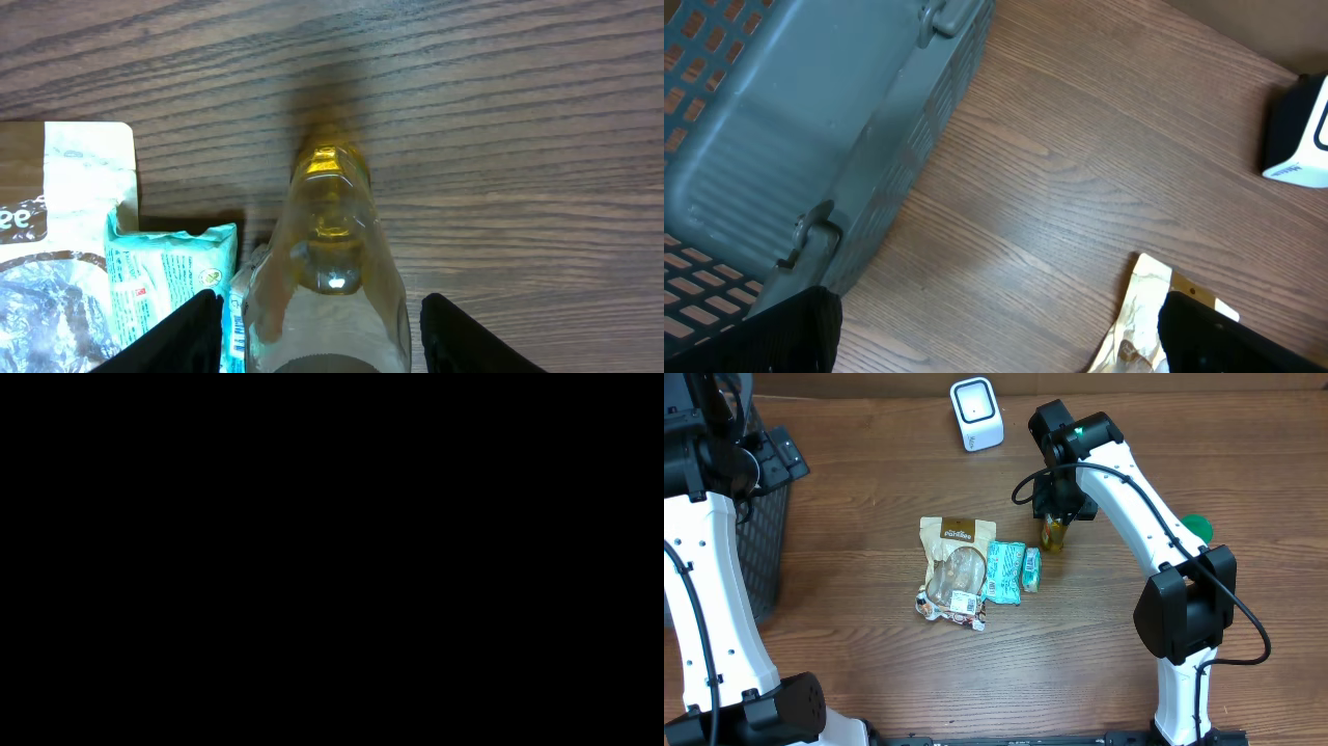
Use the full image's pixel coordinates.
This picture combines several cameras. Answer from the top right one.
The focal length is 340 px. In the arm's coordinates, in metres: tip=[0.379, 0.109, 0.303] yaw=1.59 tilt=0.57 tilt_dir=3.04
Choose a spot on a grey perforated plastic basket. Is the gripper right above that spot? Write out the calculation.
Grey perforated plastic basket: at (787, 114)
Where the gripper would land: (975, 243)
Offset right in the image: about -0.225 m
Offset up in the image: about 0.149 m
Image right, in the arm's axes = (cos(yaw), sin(yaw)) = (cos(1.59), sin(1.59)) = (-0.019, 1.000)
Image up, in the arm's axes = (-sin(yaw), cos(yaw)) = (-1.000, -0.019)
Move = offset right * image right + offset up * image up = -0.225 * (-0.019, 1.000) + 0.149 * (-1.000, -0.019) = (-0.145, -0.228) m
Goal = tip + move = (0.379, 0.109) + (-0.145, -0.228) = (0.234, -0.119) m
Distance to move = sqrt((-0.145)^2 + (-0.228)^2) = 0.270 m
Lined up (within 0.02 m)? 0.270 >= 0.02, so no
